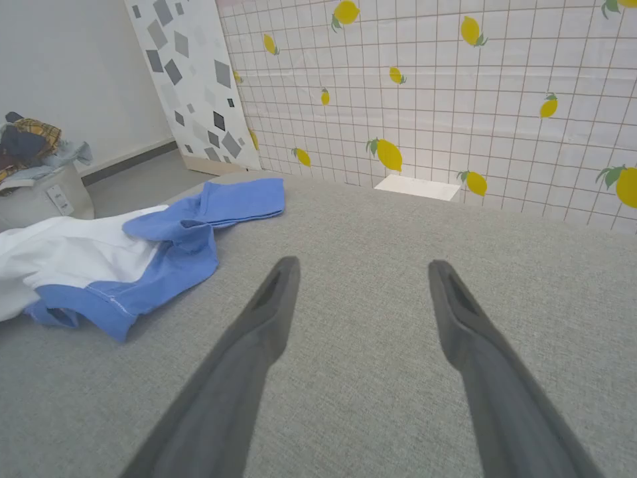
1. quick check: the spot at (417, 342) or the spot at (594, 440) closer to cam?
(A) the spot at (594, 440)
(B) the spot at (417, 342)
A
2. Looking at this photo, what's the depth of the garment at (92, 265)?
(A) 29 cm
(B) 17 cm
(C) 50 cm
A
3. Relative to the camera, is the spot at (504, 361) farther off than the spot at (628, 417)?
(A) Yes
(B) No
B
